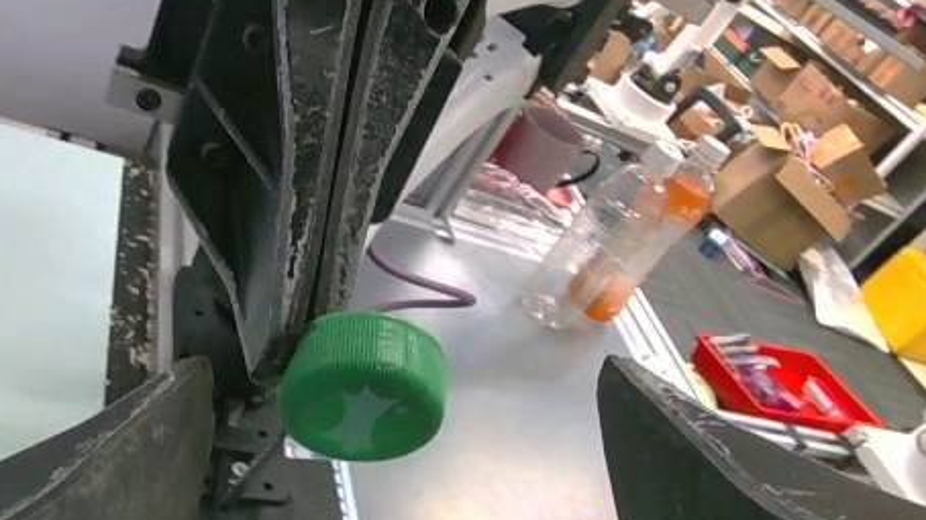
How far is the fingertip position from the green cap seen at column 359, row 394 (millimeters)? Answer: Close to 19 millimeters.
